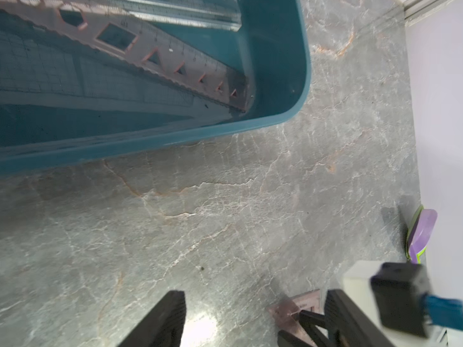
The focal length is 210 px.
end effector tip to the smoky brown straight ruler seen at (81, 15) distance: 0.19 meters
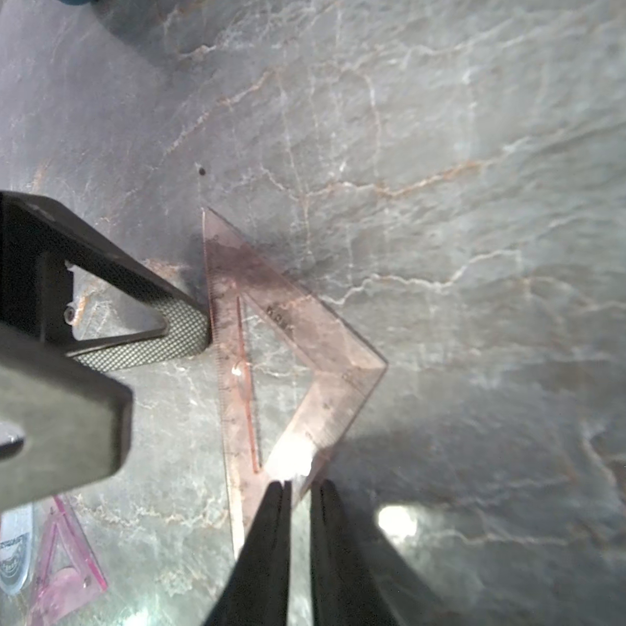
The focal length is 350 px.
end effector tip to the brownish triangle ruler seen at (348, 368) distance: 0.04 meters
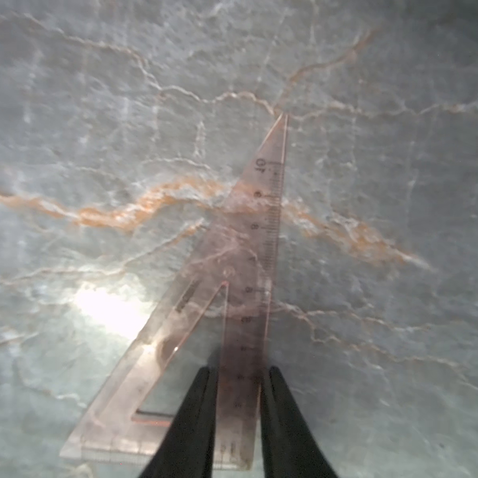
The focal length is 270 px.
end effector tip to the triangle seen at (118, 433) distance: 0.05 meters
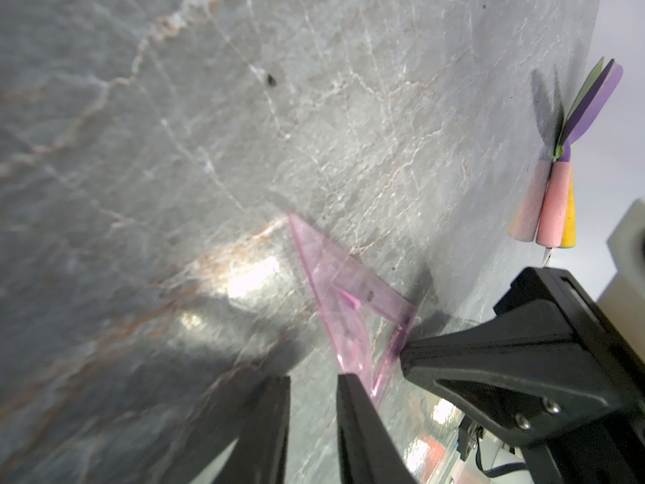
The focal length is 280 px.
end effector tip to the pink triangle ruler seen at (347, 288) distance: 0.04 meters
